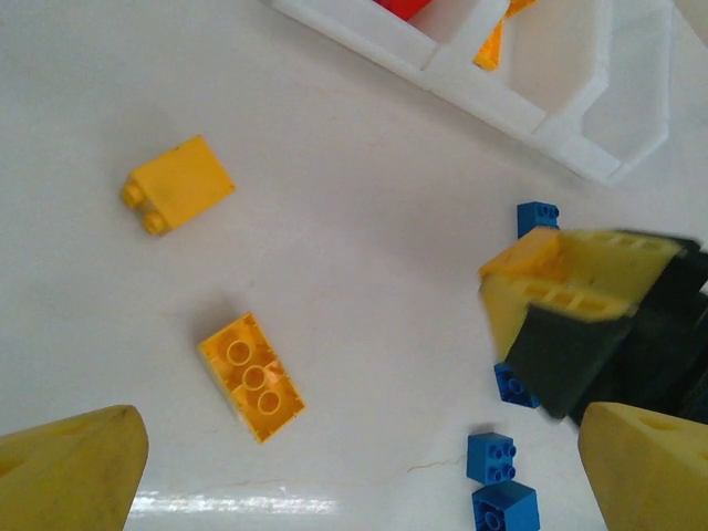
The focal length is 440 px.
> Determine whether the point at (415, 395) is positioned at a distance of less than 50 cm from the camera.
Yes.
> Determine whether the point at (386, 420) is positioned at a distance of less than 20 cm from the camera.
No.
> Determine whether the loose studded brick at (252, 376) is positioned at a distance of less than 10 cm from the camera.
No.
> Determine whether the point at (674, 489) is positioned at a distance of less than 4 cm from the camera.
No.
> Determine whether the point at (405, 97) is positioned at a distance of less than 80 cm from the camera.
Yes.
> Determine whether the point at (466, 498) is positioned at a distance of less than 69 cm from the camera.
Yes.
